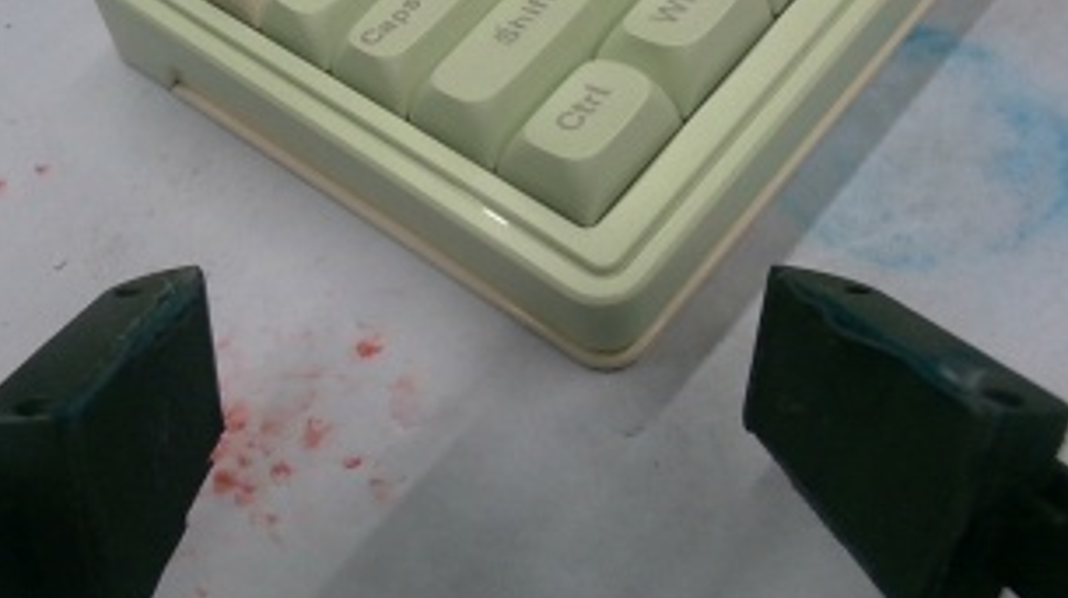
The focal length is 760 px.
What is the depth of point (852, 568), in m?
0.10
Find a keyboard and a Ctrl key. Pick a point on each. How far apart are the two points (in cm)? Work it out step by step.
Keyboard: at (555, 103), depth ≈ 11.1 cm
Ctrl key: at (600, 127), depth ≈ 10.7 cm
Difference across the image ≈ 0.8 cm
Depth difference = 11.1 - 10.7 = 0.4 cm
Straight-line distance = sqrt(difference across the image^2 + depth difference^2) = sqrt(0.8^2 + 0.4^2) = 0.9 cm
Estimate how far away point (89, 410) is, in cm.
7.2
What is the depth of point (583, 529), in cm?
11.4
